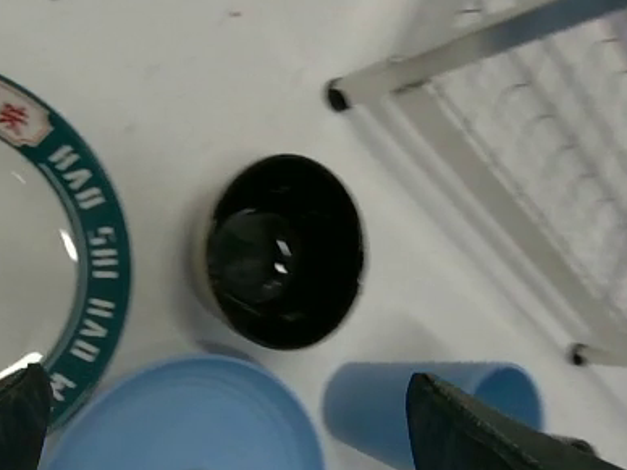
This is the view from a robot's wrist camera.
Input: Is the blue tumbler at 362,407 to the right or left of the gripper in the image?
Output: right
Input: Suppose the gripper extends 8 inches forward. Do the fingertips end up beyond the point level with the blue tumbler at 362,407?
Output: Yes
